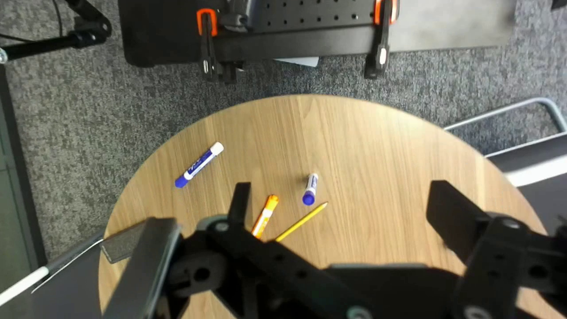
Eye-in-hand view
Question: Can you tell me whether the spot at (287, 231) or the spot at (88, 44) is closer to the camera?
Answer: the spot at (88, 44)

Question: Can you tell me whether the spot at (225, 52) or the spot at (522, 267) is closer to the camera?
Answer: the spot at (522, 267)

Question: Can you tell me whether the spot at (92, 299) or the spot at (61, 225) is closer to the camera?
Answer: the spot at (92, 299)

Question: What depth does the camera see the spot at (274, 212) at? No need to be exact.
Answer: 609 mm

